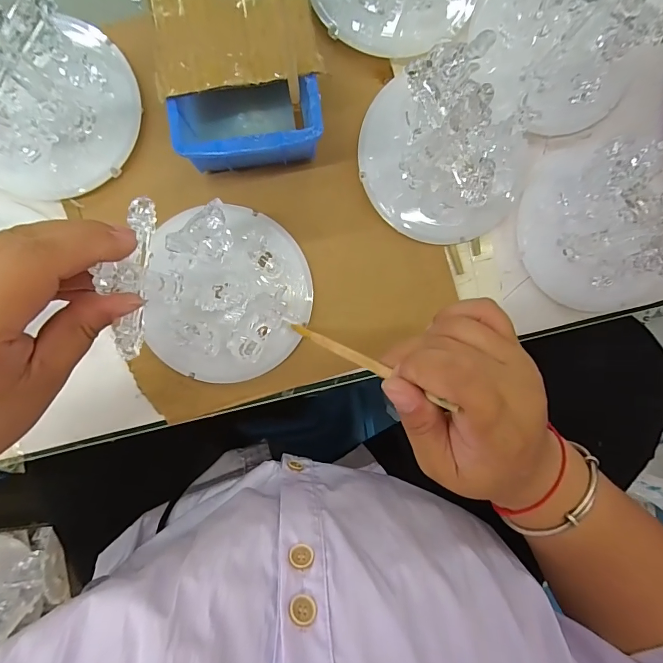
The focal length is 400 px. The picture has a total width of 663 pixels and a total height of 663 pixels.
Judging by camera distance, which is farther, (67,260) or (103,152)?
(103,152)

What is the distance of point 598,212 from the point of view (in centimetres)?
27.1

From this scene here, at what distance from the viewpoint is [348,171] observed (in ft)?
0.991

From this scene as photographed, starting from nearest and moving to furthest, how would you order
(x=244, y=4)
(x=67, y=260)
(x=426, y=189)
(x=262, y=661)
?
(x=67, y=260)
(x=262, y=661)
(x=244, y=4)
(x=426, y=189)

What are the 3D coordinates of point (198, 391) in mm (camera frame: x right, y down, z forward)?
(-101, 46, 302)

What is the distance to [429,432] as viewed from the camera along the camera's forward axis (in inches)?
7.26

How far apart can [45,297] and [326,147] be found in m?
0.223

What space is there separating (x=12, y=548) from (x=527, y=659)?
853 millimetres

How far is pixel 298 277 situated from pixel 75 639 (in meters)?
0.233

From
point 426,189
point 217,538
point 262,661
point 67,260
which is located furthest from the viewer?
point 426,189

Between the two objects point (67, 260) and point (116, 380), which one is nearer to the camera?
point (67, 260)

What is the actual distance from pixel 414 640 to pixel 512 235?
27.5 cm

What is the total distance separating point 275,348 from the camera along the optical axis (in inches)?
11.69

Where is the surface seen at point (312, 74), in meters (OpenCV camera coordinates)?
(-0.012, -0.163, 0.250)

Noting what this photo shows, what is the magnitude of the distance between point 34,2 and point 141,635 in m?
0.312

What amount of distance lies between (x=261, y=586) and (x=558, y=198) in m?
0.335

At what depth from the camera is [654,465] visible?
77.9 centimetres

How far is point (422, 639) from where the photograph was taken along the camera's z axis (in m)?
0.175

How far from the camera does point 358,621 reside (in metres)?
0.182

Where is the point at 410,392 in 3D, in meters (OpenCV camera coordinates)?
(0.035, 0.027, 0.176)

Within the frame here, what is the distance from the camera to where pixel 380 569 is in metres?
0.201

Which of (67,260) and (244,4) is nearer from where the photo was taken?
(67,260)

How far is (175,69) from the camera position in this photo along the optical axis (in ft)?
0.802
